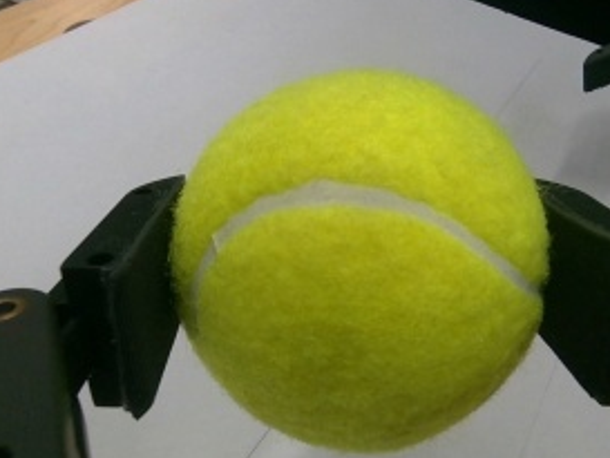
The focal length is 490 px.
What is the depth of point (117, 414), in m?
0.20
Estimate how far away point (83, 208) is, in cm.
25.9
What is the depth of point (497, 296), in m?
0.06
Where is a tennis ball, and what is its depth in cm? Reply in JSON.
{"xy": [360, 235], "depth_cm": 5.5}
